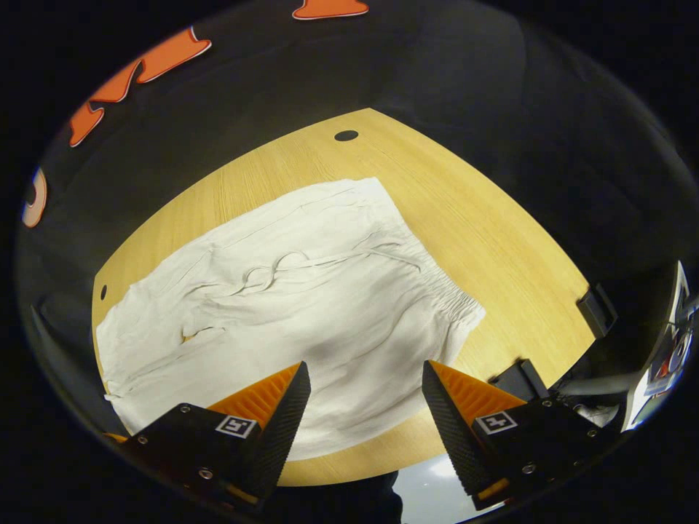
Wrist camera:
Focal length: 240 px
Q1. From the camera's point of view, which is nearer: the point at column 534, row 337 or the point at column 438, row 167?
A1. The point at column 534, row 337.

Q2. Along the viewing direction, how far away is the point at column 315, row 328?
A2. Approximately 24.6 centimeters.

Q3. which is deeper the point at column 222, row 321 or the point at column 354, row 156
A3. The point at column 354, row 156.

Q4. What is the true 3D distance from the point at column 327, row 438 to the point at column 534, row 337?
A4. Approximately 27.3 centimeters.

